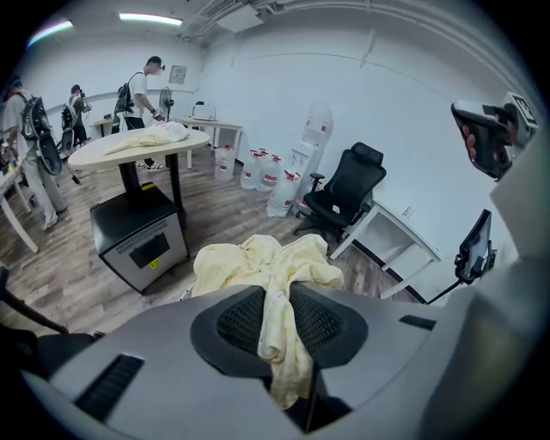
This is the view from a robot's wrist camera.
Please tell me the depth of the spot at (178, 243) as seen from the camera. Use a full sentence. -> Looking through the camera, the spot at (178, 243) is about 76.2 cm away.
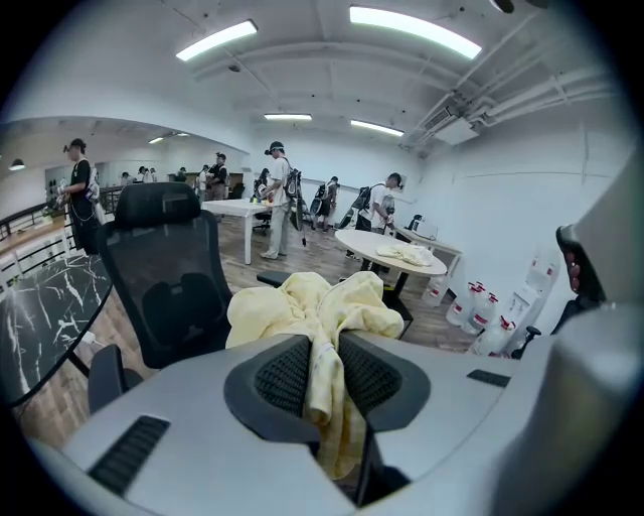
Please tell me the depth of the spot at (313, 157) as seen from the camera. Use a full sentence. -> Looking through the camera, the spot at (313, 157) is about 522.7 cm away.
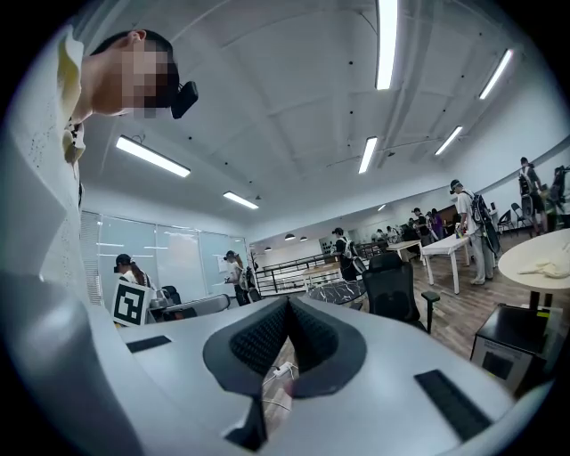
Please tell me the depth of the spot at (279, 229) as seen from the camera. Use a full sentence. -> Looking through the camera, the spot at (279, 229) is about 549.3 cm away.
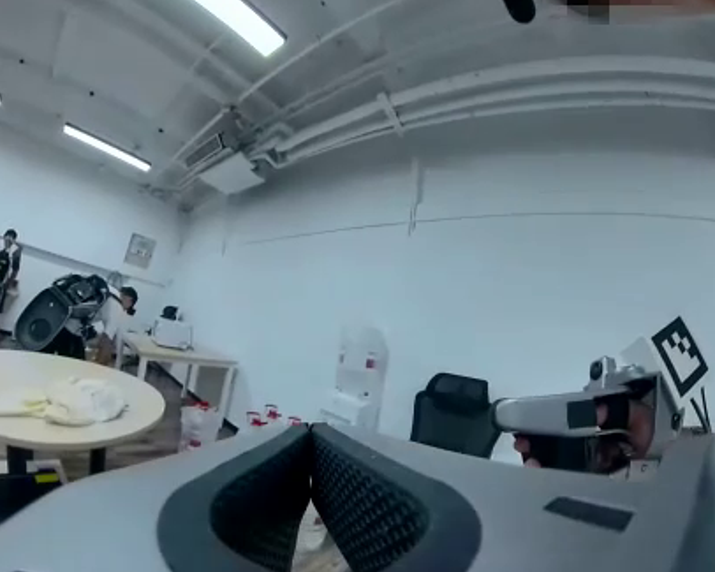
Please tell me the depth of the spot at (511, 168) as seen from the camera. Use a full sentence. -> Looking through the camera, the spot at (511, 168) is about 196.1 cm away.
